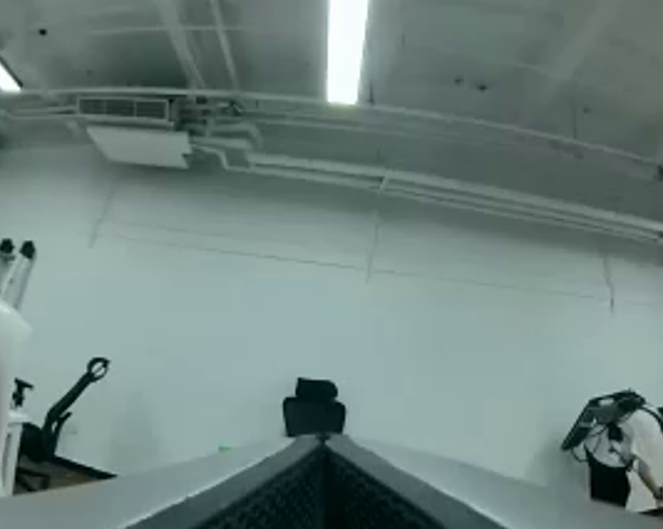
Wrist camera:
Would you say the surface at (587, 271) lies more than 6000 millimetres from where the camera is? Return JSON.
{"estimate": false}

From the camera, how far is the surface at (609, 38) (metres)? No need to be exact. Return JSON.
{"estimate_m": 2.27}

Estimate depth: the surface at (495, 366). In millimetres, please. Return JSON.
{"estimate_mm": 3014}

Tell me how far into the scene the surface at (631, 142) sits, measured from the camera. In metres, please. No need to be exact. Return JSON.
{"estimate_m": 3.22}

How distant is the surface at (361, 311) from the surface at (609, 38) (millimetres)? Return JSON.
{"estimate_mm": 3036}

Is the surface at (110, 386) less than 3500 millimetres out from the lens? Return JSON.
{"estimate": true}

